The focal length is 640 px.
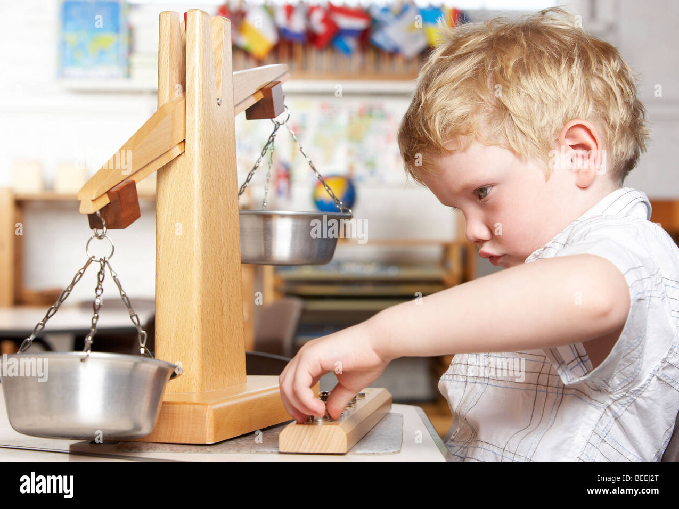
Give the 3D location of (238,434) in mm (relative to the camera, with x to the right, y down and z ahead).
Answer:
(-101, 181, 644)

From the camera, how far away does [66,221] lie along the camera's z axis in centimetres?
402

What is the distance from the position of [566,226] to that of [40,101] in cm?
400

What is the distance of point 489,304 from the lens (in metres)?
0.50

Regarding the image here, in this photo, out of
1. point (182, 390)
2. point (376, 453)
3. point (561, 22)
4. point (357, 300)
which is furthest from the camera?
point (357, 300)

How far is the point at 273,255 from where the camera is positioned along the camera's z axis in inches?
33.0

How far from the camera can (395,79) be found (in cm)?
402

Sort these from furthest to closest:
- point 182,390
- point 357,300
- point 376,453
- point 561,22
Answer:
point 357,300 > point 561,22 > point 182,390 > point 376,453

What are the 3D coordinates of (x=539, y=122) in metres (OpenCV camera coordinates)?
(0.22, -0.15, 0.71)

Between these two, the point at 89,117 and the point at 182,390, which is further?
the point at 89,117

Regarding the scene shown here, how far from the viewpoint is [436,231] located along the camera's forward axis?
4.19 m

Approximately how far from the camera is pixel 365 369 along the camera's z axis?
1.81ft

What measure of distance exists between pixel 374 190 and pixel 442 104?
136 inches

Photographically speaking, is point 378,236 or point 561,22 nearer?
point 561,22

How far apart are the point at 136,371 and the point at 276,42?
377cm

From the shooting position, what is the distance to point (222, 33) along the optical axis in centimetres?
74

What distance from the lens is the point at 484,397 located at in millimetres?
736

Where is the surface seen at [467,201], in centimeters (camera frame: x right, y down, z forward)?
(15, -6, 75)

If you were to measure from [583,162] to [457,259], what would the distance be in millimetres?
3007

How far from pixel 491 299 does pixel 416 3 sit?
3.91m

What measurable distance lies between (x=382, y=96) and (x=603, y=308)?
3802 mm

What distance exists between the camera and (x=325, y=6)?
395cm

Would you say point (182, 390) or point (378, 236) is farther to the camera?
point (378, 236)
